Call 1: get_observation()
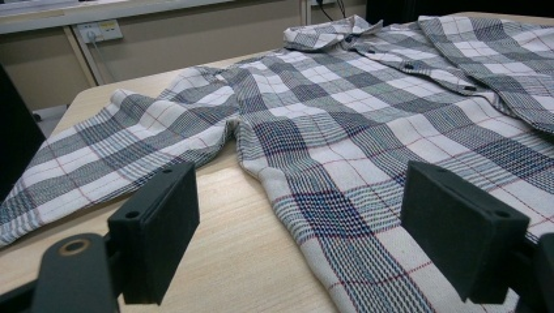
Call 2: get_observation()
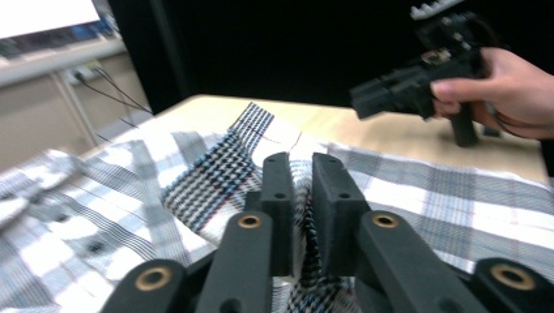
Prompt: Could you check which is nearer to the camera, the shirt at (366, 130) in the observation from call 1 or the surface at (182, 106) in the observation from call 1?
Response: shirt at (366, 130) in the observation from call 1

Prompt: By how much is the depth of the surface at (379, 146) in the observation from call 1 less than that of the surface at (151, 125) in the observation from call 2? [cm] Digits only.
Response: 32.4

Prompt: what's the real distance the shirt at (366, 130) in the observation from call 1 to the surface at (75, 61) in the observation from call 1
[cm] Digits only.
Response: 161.1

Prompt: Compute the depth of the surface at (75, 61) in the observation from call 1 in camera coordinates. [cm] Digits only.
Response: 136.9

